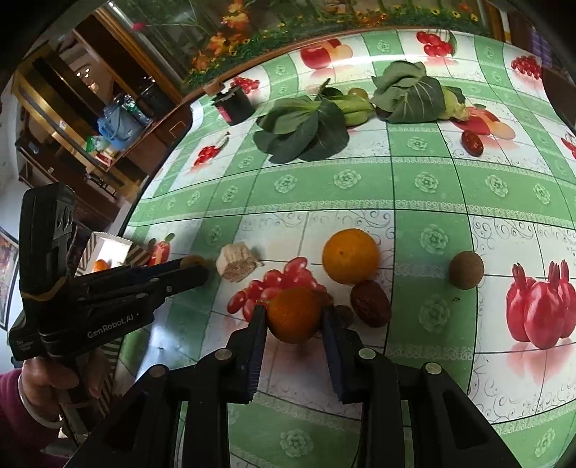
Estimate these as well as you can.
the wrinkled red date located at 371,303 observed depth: 114 millimetres
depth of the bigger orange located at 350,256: 116 millimetres
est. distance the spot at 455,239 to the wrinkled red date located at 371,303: 77 millimetres
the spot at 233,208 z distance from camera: 221 millimetres
